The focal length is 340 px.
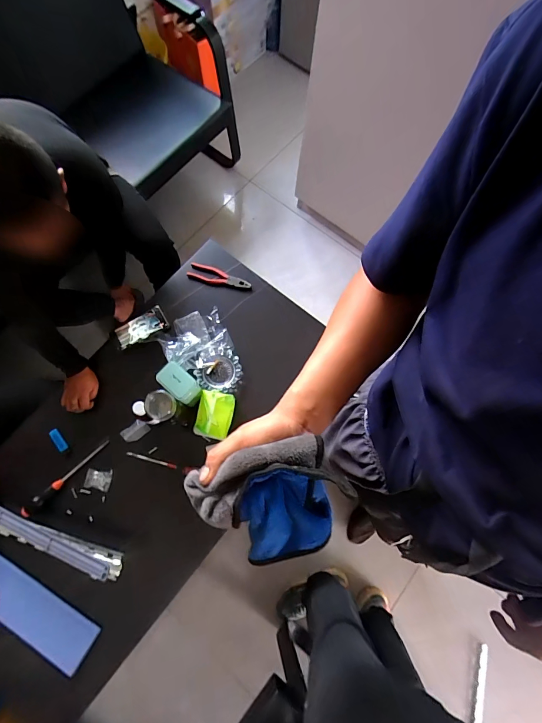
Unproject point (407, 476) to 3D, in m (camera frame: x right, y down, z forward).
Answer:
(0.151, 0.127, 0.385)

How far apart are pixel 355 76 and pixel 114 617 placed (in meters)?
1.86

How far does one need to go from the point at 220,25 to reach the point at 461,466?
2346mm

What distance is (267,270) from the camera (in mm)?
1588

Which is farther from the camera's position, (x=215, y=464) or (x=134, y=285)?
(x=134, y=285)

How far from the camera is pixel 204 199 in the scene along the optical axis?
5.311ft

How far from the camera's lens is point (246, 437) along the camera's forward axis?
36.6 cm

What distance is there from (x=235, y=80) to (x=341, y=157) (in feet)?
3.55

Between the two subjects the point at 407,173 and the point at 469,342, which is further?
the point at 407,173

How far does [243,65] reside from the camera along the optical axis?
81.33 inches

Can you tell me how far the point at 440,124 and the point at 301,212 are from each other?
2.560 ft

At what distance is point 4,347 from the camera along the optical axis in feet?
3.56

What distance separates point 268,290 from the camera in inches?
42.36

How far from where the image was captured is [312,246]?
160.1 centimetres

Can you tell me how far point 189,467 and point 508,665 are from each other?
4.365 feet

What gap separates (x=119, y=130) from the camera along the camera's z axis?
4.985 ft

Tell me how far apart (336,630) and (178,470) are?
50.9 centimetres

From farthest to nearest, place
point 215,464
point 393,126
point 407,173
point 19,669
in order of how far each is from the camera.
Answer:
1. point 407,173
2. point 393,126
3. point 19,669
4. point 215,464

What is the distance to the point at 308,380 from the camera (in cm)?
40.0

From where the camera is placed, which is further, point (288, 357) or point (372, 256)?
point (288, 357)

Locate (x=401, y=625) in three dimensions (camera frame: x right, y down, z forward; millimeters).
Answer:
(454, 921, 1216)

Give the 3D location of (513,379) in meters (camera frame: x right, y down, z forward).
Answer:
(0.159, 0.012, 0.230)

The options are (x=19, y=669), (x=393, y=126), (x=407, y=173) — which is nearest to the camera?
(x=19, y=669)
